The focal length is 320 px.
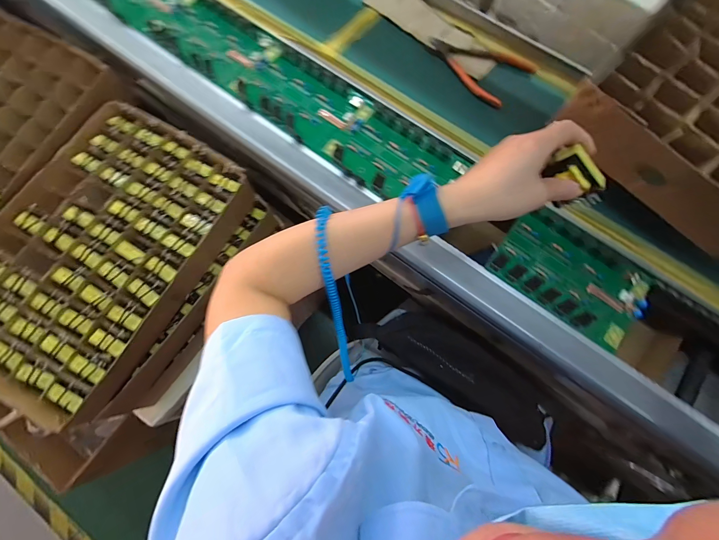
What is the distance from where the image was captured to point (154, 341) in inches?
18.64

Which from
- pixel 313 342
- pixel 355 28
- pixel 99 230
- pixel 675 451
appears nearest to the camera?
pixel 675 451

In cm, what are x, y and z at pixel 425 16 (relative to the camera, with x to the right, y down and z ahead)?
(10.4, -39.9, 50.6)

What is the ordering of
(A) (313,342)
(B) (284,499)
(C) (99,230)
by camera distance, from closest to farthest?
1. (B) (284,499)
2. (C) (99,230)
3. (A) (313,342)

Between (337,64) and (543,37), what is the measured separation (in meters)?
0.373

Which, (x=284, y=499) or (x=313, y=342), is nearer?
(x=284, y=499)

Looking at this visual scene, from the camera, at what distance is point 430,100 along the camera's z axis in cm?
49.7

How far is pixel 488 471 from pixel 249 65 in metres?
0.596

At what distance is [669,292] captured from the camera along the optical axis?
412 mm

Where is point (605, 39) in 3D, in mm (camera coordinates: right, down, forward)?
(366, -343, 479)

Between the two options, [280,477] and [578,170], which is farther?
[578,170]

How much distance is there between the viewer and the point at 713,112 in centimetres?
33.7

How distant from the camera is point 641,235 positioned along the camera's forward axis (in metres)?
0.407

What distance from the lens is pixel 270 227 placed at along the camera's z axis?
1.792ft

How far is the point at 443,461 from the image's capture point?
25.7 cm

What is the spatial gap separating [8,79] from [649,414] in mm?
983

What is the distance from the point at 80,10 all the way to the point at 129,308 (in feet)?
1.664

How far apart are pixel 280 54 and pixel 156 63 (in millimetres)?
181

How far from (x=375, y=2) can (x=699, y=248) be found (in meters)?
0.571

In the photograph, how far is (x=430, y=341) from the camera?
18.87 inches

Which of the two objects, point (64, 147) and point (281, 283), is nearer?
point (281, 283)

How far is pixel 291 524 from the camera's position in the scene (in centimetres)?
13.2

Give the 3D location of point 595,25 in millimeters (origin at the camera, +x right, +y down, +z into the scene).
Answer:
(355, -368, 483)
